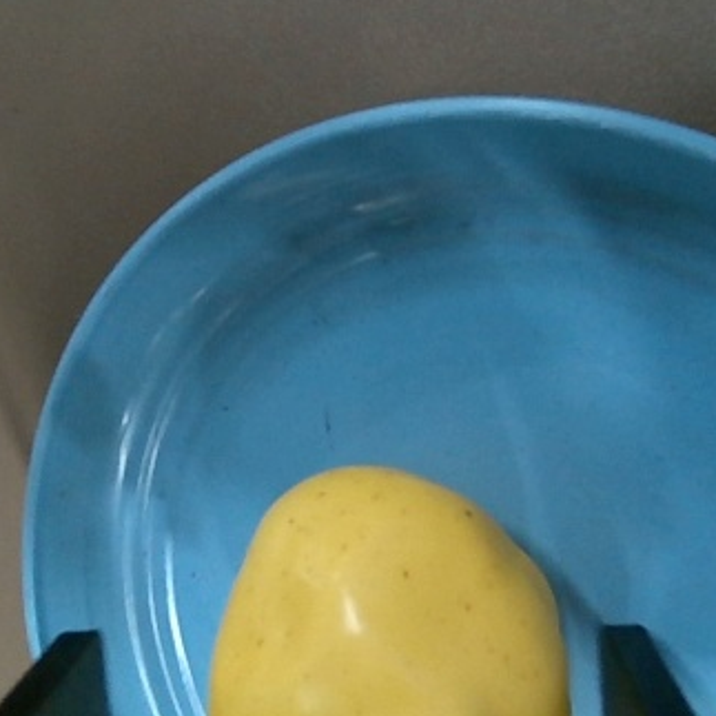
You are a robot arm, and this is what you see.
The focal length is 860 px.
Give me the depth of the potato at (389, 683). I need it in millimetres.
roughly 119mm
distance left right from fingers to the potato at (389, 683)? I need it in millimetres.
right by 7mm
